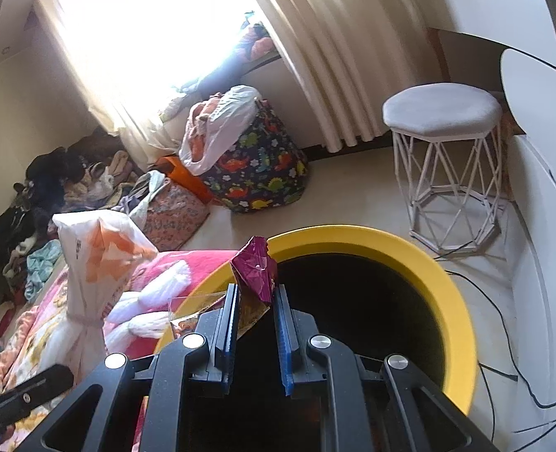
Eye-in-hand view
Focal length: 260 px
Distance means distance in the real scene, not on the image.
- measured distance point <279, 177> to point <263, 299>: 1.1 m
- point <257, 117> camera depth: 1.1 m
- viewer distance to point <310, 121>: 1.3 m
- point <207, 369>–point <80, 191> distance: 1.9 m
